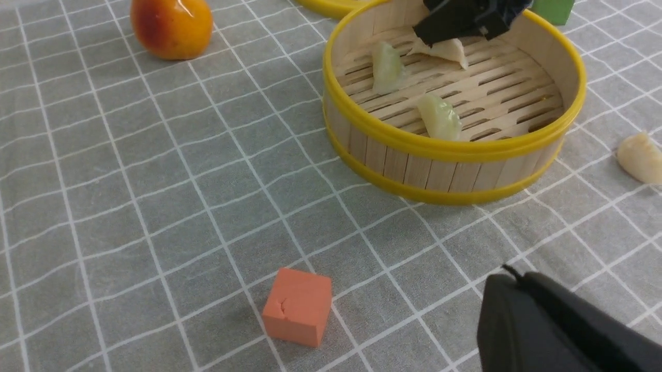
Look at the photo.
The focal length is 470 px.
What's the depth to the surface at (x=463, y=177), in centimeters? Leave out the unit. 36
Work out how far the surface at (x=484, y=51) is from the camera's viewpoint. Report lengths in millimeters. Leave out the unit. 458
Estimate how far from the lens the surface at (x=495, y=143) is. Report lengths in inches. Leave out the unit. 13
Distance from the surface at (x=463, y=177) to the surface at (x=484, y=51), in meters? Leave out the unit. 0.17
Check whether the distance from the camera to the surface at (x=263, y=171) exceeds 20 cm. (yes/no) Yes
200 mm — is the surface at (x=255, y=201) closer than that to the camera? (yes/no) No
